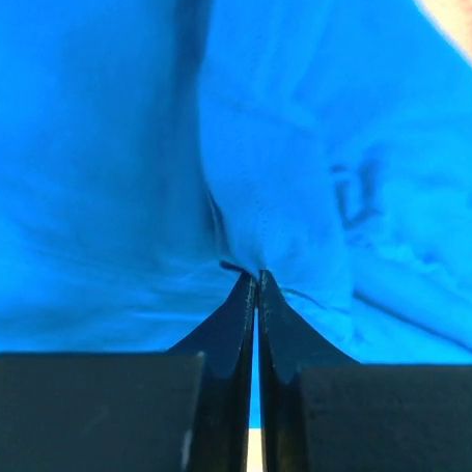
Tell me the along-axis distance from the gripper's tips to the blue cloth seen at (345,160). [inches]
approx. 2 in
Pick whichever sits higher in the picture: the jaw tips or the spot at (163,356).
the jaw tips
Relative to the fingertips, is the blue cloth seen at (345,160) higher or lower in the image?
higher
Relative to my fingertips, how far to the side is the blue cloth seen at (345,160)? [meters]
right 0.04 m
